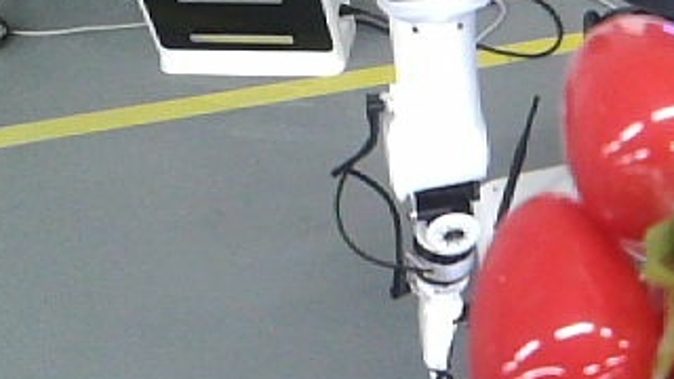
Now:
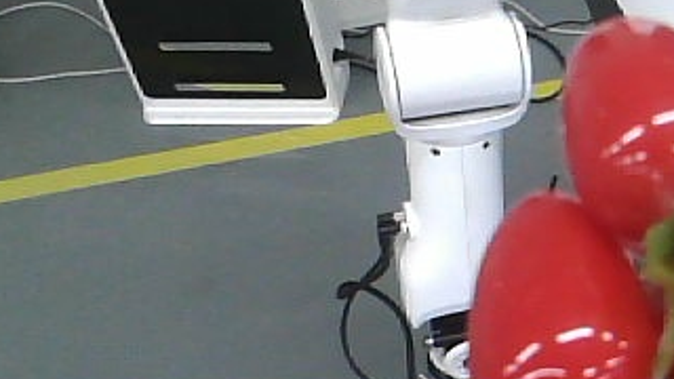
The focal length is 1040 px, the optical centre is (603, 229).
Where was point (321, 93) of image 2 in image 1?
[328, 46]
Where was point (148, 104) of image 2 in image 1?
[165, 55]
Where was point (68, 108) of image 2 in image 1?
[90, 59]
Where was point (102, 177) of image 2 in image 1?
[121, 121]
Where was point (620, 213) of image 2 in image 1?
moved
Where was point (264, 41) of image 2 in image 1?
out of view
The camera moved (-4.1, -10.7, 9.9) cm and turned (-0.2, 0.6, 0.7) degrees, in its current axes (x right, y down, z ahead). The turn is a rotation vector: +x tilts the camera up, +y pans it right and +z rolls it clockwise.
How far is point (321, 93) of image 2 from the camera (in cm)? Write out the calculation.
In image 1: (328, 46)
Lens distortion: small
Without the rotation = (328, 46) rotated by (0.2, -0.6, -0.7) degrees = (314, 45)
Shift in y = 45 - 93 = -48 px
Pixels from centre = 45 - 229 = -184 px
Depth = (focal length · move down - pixels from centre · move ahead) / shift = (1040 · (-10.7) - (-184) · 9.9) / (-48) = (-11128 - (-1821.6)) / (-48) = -9306.4 / (-48) = 193.9 cm
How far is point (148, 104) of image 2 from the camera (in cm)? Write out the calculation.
In image 1: (165, 55)
Lens distortion: small
Without the rotation = (165, 55) rotated by (0.2, -0.6, -0.7) degrees = (150, 56)
Shift in y = 56 - 104 = -48 px
Pixels from centre = 56 - 229 = -173 px
Depth = (focal length · move down - pixels from centre · move ahead) / shift = (1040 · (-10.7) - (-173) · 9.9) / (-48) = (-11128 - (-1712.7)) / (-48) = -9415.3 / (-48) = 196.2 cm
